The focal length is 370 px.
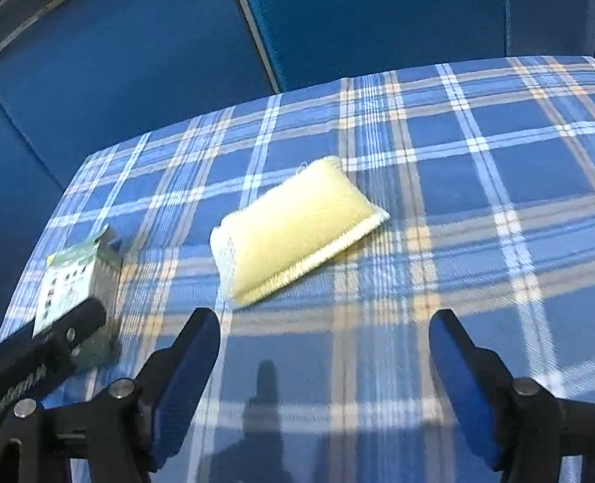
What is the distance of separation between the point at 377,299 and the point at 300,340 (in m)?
0.041

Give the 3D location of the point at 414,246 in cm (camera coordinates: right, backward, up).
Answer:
(5.8, -17.7, -0.3)

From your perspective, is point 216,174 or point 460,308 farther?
point 216,174

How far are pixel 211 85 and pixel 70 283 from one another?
14.47 inches

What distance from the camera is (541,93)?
0.215 metres

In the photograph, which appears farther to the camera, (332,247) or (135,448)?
(332,247)

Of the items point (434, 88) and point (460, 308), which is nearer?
point (460, 308)

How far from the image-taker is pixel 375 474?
12.0cm

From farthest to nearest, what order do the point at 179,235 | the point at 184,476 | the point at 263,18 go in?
the point at 263,18 > the point at 179,235 > the point at 184,476

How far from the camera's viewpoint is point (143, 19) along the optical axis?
38.1cm

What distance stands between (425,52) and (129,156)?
19.37 inches

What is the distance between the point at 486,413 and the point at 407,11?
579 millimetres

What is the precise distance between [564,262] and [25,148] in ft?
2.079

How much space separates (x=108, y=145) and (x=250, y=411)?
47.8 centimetres

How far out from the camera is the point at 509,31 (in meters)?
0.536

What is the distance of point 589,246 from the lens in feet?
0.458

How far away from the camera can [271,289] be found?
0.182 m

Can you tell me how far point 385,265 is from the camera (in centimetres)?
17.6

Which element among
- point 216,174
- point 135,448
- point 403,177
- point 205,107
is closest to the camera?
point 135,448

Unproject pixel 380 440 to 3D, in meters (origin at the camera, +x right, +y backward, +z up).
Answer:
(0.031, -0.128, -0.080)

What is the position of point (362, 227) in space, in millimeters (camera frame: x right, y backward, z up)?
(32, -180, 7)

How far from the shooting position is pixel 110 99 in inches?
17.32

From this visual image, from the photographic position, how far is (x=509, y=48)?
1.861ft
